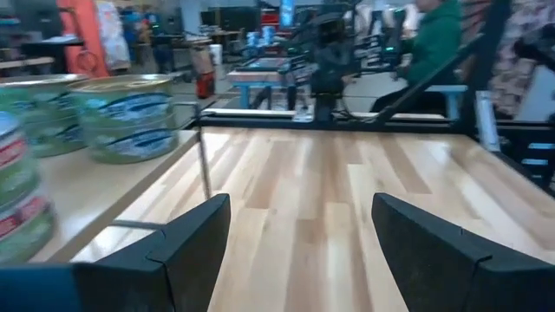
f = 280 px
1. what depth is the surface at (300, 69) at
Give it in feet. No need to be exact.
2
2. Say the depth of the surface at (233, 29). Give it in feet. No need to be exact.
15
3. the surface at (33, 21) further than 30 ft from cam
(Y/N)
N
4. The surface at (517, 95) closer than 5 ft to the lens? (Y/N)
N
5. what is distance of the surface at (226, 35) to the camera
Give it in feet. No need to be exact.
16
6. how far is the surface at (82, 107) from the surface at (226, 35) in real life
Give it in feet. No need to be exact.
16
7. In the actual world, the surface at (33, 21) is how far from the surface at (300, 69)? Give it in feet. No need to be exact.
14
